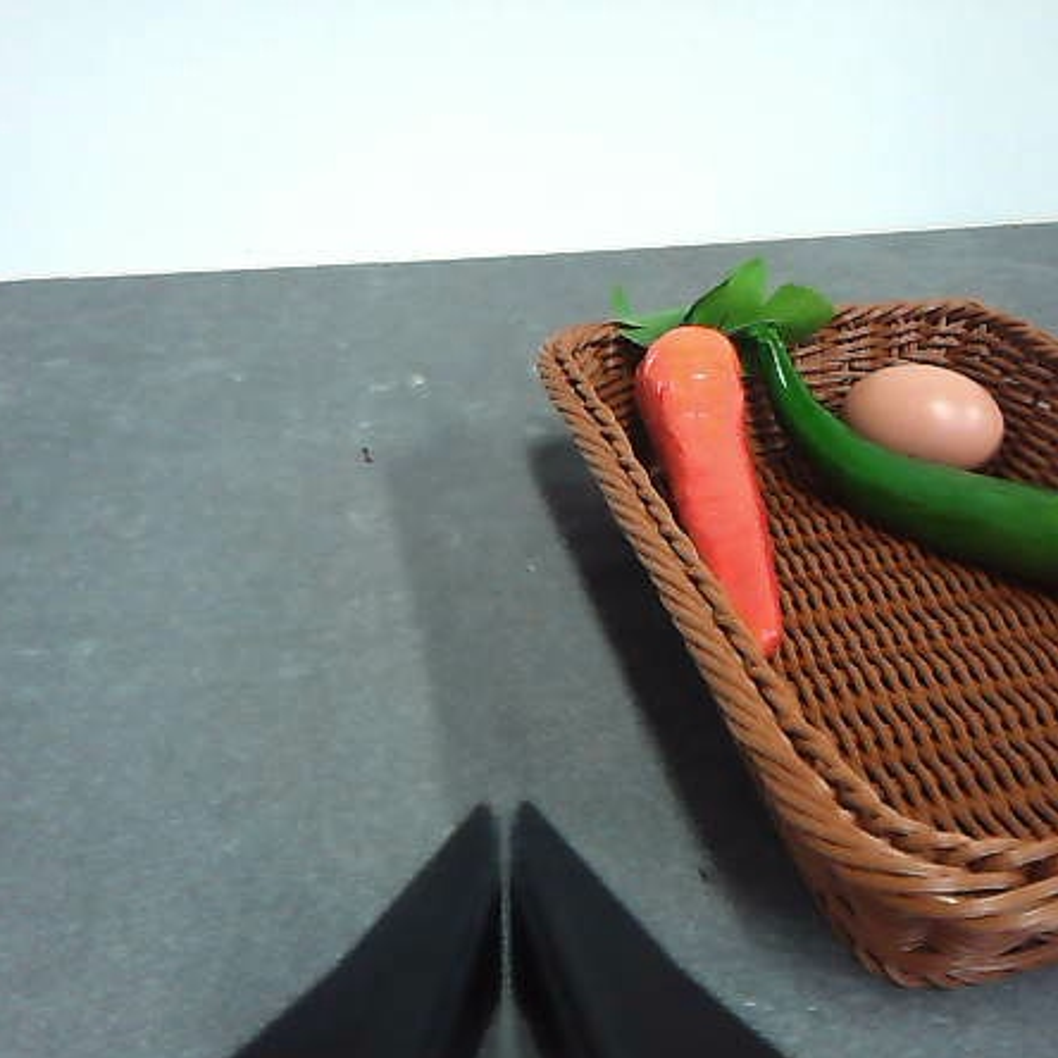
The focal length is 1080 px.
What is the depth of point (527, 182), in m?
0.707
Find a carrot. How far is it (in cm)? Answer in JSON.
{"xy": [713, 468], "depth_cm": 35.9}
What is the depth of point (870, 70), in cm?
70.5
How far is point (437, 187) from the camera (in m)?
0.698
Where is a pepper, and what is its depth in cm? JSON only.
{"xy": [954, 503], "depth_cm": 36.4}
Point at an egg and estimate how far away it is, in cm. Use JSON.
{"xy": [923, 415], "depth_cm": 40.4}
